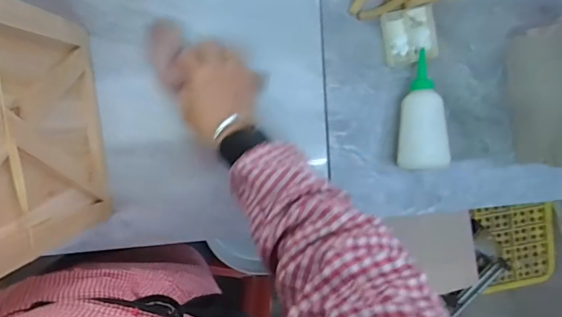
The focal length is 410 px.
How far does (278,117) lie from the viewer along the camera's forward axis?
59.6 cm

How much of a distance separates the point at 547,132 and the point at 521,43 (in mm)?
122

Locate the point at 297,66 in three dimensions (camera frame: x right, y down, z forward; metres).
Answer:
(0.023, -0.128, 0.579)

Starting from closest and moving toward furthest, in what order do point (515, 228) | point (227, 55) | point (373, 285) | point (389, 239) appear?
point (373, 285) < point (389, 239) < point (227, 55) < point (515, 228)

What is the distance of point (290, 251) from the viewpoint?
0.343 metres

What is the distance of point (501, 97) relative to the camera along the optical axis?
59.6 centimetres

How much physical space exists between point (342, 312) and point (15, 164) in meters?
0.275

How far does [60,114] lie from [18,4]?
0.110 meters

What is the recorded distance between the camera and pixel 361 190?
23.07 inches

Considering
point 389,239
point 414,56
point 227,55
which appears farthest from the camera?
point 414,56

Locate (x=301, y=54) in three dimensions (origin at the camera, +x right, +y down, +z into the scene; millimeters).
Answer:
(28, -143, 575)

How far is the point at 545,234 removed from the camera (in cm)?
109.2

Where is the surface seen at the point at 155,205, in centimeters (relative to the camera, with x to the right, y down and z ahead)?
(-17.7, 6.5, 57.7)

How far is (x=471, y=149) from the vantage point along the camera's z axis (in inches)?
24.05

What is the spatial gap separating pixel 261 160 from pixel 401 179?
28.4 cm

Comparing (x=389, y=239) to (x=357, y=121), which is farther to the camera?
(x=357, y=121)

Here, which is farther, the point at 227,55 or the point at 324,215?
the point at 227,55

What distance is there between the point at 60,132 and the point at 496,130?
56.6 cm

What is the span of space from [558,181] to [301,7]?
452 mm

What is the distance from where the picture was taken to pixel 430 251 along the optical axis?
75.3 cm

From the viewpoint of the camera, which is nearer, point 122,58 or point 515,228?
point 122,58

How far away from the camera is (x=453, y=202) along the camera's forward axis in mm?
615

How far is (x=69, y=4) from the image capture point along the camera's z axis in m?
0.521
